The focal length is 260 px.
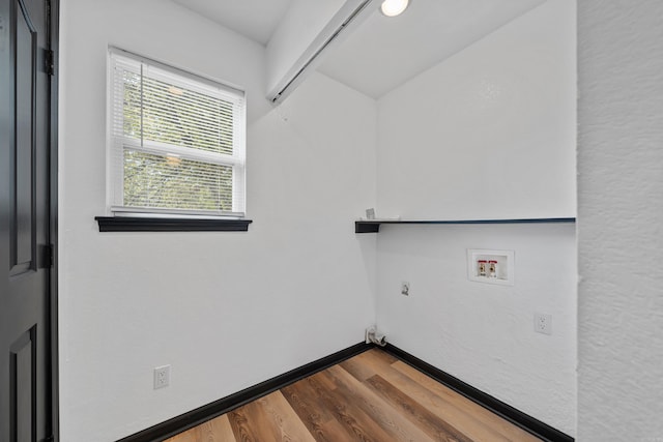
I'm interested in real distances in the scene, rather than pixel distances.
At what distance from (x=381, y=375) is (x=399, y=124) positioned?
6.99 feet

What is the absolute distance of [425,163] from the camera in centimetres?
212

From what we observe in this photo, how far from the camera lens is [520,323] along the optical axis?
1.56 m

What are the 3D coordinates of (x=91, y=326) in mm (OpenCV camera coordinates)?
(-1185, 522, 1265)

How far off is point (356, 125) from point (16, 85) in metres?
2.09

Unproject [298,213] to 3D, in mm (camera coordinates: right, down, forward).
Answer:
(-256, -57, 2008)

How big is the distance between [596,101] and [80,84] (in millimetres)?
1887

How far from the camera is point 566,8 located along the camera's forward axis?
138 centimetres

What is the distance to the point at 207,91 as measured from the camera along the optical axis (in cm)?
164

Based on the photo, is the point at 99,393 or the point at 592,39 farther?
the point at 99,393

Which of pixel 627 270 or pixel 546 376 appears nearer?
pixel 627 270

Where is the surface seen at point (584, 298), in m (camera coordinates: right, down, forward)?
(0.32, 0.10, 0.32)

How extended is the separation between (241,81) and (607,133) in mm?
1917

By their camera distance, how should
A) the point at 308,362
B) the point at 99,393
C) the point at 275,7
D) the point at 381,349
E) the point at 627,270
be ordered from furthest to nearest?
the point at 381,349
the point at 308,362
the point at 275,7
the point at 99,393
the point at 627,270

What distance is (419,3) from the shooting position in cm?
149

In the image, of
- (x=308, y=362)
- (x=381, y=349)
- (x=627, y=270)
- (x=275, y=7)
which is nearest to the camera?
(x=627, y=270)

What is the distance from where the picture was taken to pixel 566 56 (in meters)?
1.39

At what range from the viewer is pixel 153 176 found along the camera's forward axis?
57.4 inches

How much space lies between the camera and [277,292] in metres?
1.88

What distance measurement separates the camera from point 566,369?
1377 millimetres

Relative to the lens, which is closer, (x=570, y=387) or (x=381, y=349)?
(x=570, y=387)

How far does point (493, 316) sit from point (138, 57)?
263cm

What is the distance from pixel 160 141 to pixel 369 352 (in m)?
2.32
